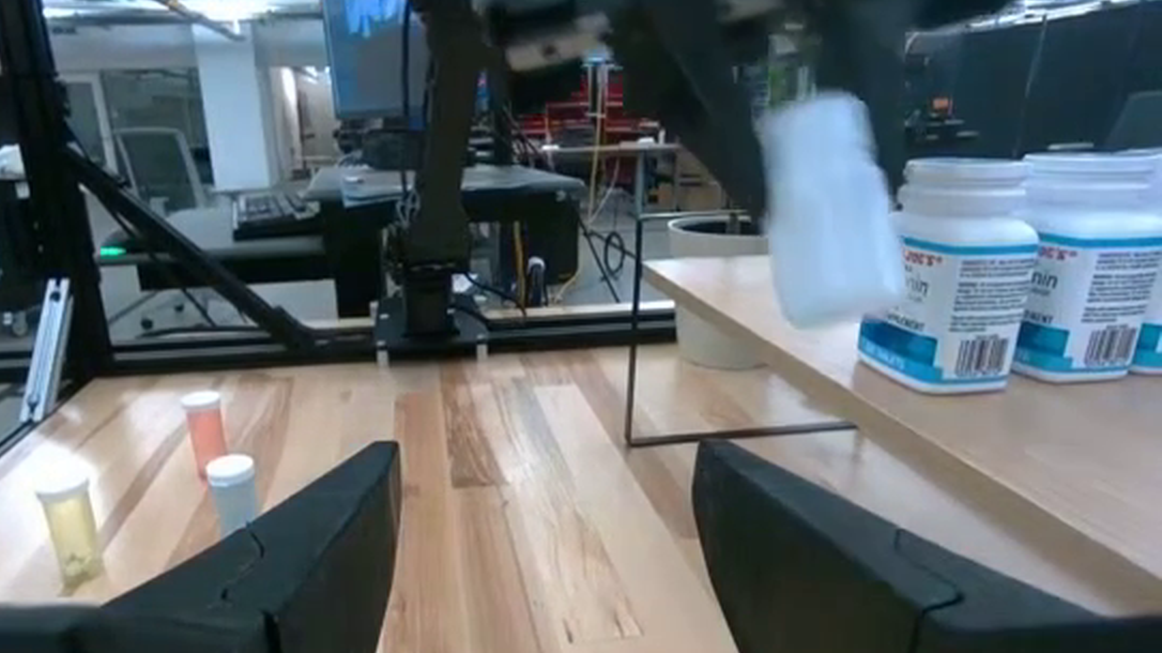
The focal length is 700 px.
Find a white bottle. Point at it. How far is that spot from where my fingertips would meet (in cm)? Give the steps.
Where the fingertips would meet: at (551, 472), depth ≈ 10.9 cm
White bottle: at (936, 345), depth ≈ 25.3 cm
Ahead = object depth - fingertip depth = 25.3 - 10.9 = 14.4 cm
Right of the fingertips ≈ 15.5 cm
Down from the fingertips ≈ -2.2 cm
Straight-line distance = sqrt(ahead^2 + right^2 + down^2) = sqrt(14.4^2 + 15.5^2 + (-2.2)^2) = 21.3 cm
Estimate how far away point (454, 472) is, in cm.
52.4
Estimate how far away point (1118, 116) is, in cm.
295.4
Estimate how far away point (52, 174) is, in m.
0.69
